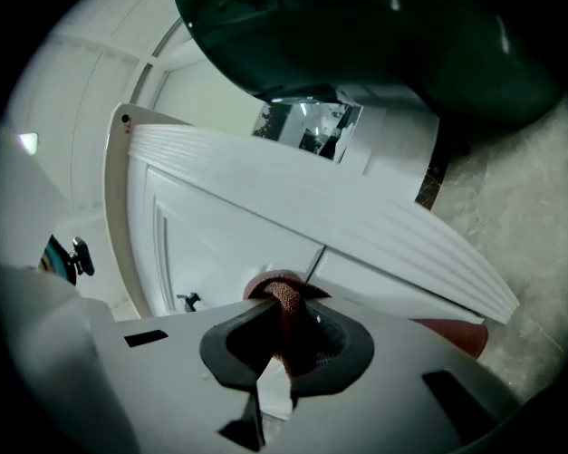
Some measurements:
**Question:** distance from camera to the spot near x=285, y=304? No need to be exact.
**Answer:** About 9 centimetres.

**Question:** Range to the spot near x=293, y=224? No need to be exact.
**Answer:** About 8 centimetres.

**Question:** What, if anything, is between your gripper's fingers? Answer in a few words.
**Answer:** A reddish-brown cloth

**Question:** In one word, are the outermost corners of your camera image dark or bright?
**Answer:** Dark

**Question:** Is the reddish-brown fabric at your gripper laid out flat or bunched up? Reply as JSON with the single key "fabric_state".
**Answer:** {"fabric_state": "bunched up"}

